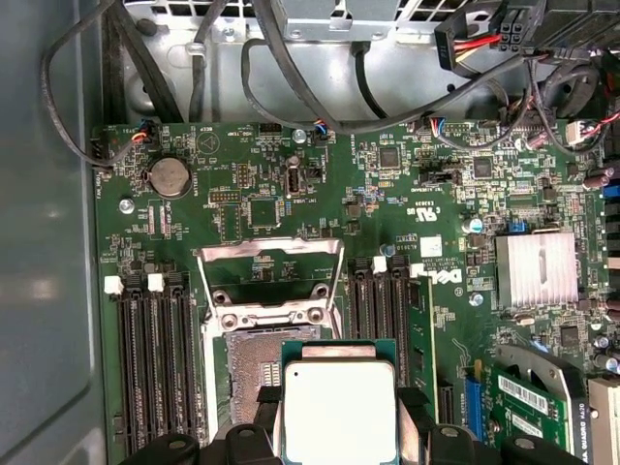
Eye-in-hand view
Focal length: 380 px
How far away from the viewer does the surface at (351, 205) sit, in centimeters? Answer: approximately 21.8 cm
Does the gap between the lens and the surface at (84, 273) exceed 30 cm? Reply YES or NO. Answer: NO
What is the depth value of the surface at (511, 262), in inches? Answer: approximately 8.6 in
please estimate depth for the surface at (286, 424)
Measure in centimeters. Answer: approximately 12.4 cm
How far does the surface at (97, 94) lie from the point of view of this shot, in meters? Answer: approximately 0.211 m
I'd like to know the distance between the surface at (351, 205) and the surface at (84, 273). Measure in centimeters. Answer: approximately 14.5 cm
